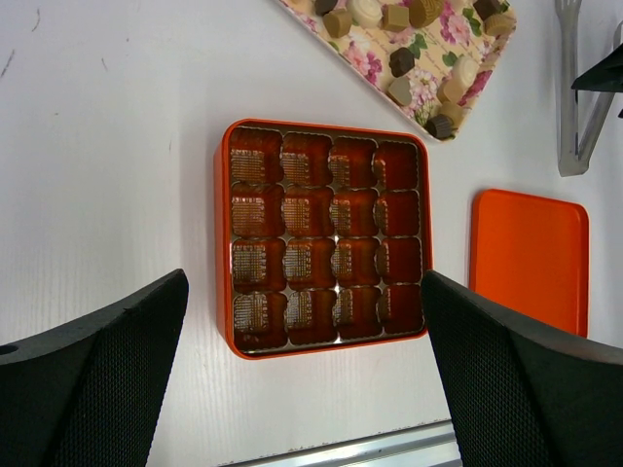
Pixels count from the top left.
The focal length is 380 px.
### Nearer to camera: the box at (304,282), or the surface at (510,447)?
surface at (510,447)

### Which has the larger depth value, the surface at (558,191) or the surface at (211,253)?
surface at (558,191)

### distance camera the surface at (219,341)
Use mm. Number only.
323

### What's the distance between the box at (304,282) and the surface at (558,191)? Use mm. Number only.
365

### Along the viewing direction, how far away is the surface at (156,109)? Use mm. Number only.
312

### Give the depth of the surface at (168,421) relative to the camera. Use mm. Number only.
306

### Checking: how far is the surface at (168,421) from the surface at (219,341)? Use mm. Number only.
73

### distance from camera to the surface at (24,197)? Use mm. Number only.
277

